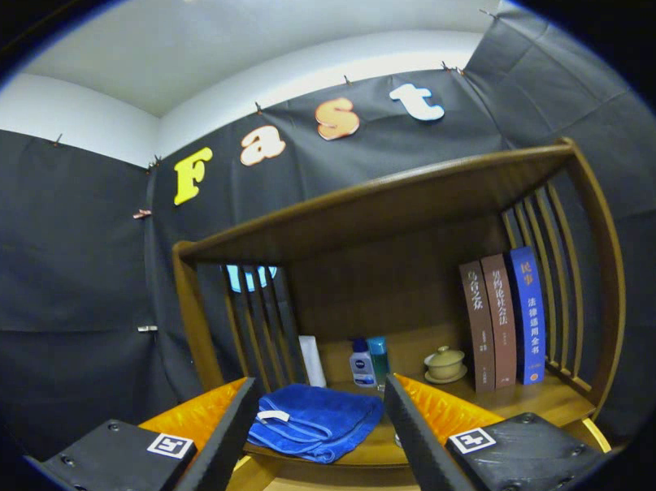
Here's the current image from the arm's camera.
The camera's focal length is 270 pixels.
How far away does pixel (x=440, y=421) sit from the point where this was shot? Around 0.08 metres.
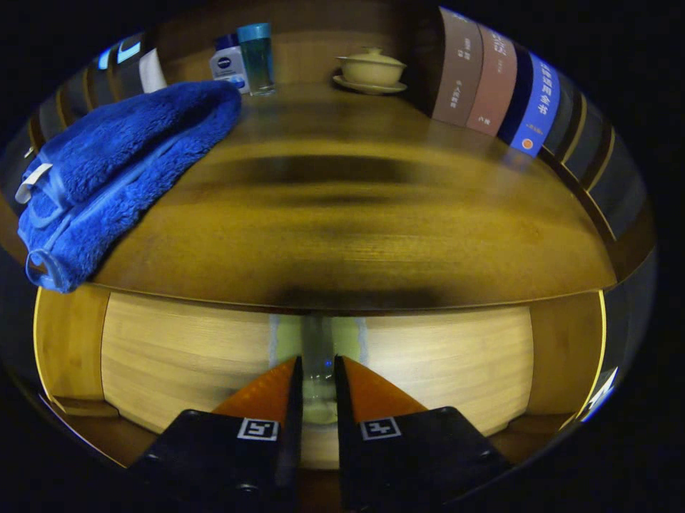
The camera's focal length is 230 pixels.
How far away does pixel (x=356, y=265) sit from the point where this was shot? Around 0.09 metres.
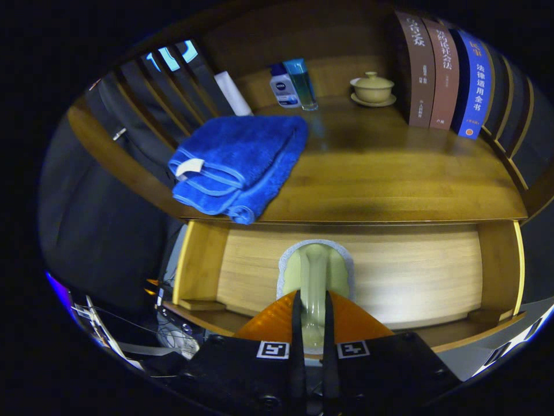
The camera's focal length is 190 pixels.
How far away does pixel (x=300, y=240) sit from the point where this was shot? Around 0.32 metres.
